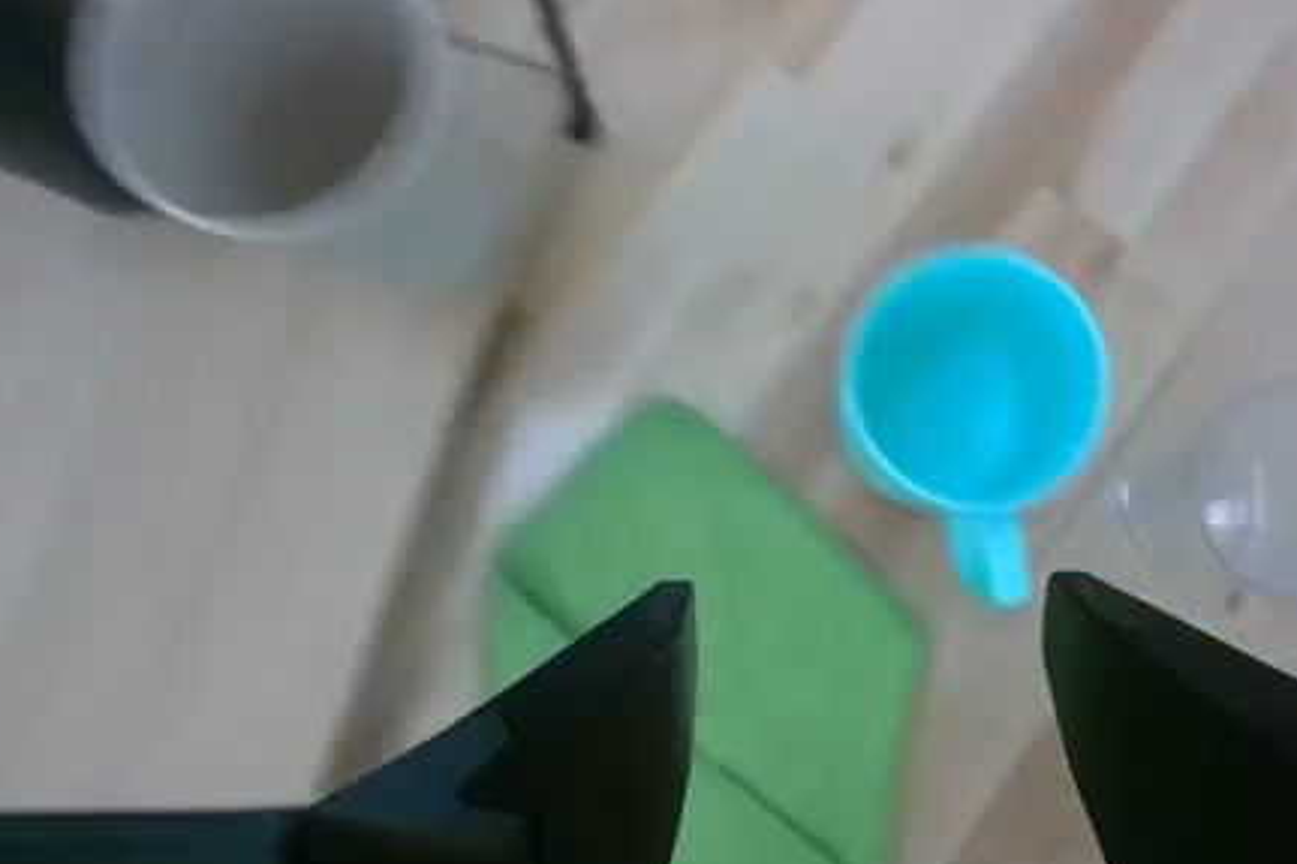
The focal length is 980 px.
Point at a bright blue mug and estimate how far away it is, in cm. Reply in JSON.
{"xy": [979, 353], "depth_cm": 38.1}
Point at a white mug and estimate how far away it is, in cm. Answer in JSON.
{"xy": [275, 121], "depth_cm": 28.6}
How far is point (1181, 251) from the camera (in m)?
0.42
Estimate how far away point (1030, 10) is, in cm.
42.5
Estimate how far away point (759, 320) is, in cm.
40.9
